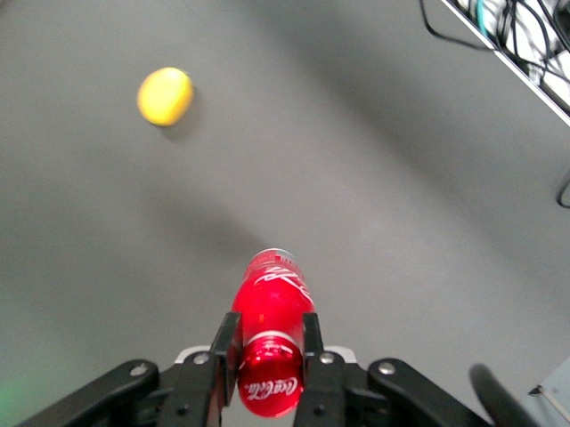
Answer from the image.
Query: Compare the coke bottle at column 268, row 334 with pixel column 418, row 316: which one is closer to the camera?
Result: the coke bottle at column 268, row 334
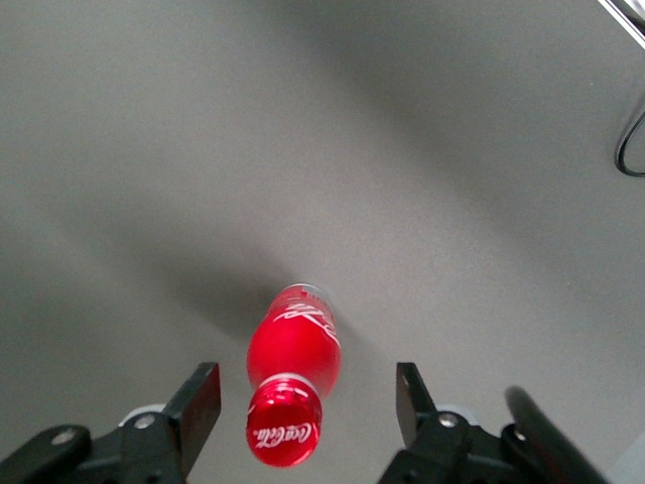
Query: Compare pixel column 292, row 24 with the bottle at column 290, row 381: which one is closer to the camera?
Result: the bottle at column 290, row 381
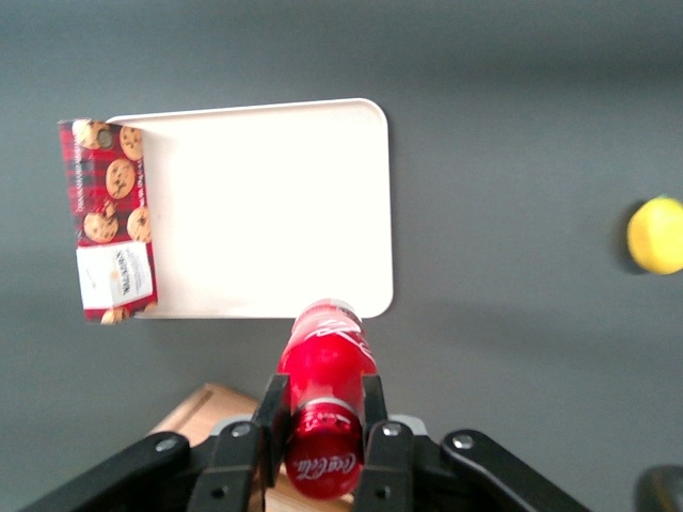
Query: Compare the coke bottle at column 323, row 373 with pixel column 503, row 481: which one is closer to the camera?
Result: pixel column 503, row 481
